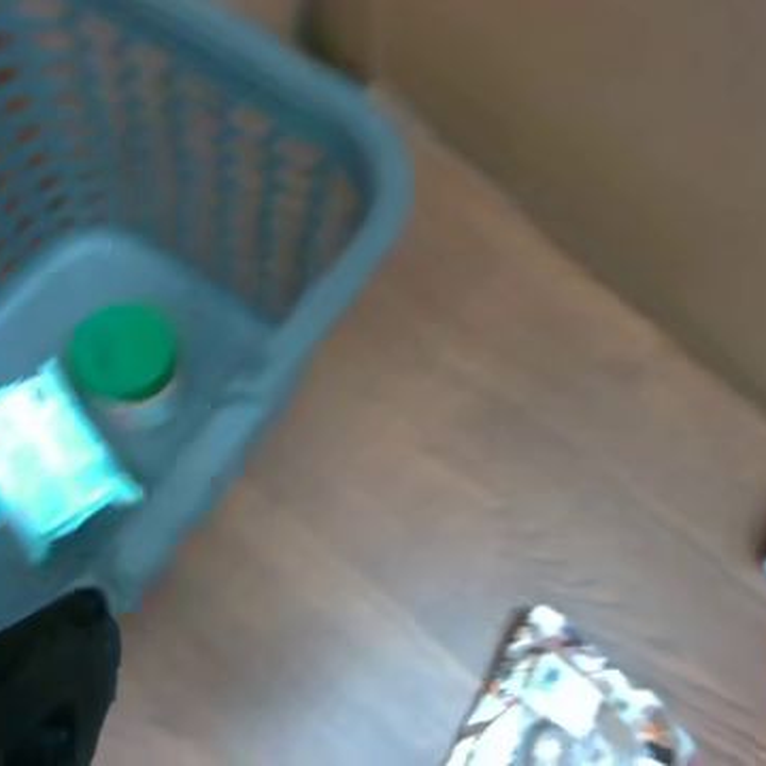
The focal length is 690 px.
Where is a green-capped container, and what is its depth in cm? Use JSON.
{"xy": [126, 350], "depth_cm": 45.8}
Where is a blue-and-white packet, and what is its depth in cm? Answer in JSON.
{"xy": [3, 469], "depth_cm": 47.0}
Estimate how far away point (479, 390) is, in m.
0.630
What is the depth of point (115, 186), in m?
0.522
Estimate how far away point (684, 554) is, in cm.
61.1
